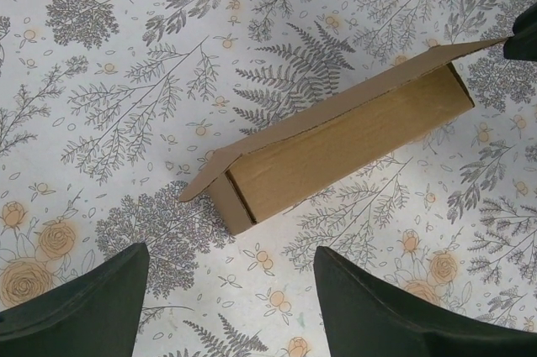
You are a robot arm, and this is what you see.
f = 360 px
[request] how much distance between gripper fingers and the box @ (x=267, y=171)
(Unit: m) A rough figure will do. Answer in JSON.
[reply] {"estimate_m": 0.08}
